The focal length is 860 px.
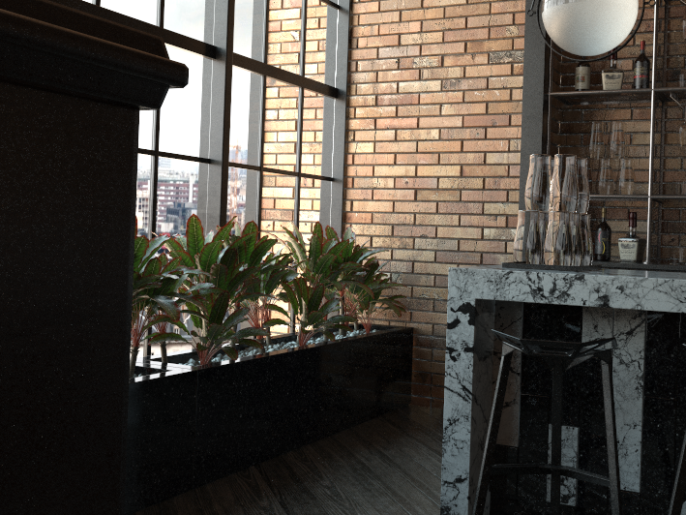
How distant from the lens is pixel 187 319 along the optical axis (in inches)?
165

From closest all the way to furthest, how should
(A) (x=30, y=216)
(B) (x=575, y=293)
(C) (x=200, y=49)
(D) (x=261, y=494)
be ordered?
(A) (x=30, y=216) → (B) (x=575, y=293) → (D) (x=261, y=494) → (C) (x=200, y=49)

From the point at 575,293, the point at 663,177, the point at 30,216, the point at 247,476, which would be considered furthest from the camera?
the point at 663,177

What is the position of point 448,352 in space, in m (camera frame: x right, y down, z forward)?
(0.36, 0.32, 2.92)

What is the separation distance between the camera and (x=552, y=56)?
4723mm

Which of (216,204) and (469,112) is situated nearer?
(216,204)

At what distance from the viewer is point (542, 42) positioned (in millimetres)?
4700

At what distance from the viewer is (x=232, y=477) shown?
3529 millimetres

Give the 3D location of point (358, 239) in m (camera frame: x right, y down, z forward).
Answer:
(0.10, -0.11, 5.28)

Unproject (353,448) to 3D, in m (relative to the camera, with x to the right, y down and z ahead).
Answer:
(0.05, 0.89, 4.05)

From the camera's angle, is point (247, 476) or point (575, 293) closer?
point (575, 293)

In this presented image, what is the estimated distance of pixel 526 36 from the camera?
474 centimetres

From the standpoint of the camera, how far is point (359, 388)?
14.8ft

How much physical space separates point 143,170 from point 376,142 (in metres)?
1.77

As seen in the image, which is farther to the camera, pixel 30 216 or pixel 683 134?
pixel 683 134

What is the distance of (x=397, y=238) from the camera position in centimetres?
516

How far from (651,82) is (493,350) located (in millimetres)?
2541

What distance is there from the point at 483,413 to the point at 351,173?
101 inches

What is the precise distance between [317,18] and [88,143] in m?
4.66

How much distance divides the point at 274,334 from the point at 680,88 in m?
2.56

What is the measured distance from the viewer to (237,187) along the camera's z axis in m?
4.48

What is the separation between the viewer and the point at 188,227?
364 cm

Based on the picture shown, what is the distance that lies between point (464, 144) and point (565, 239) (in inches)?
79.8
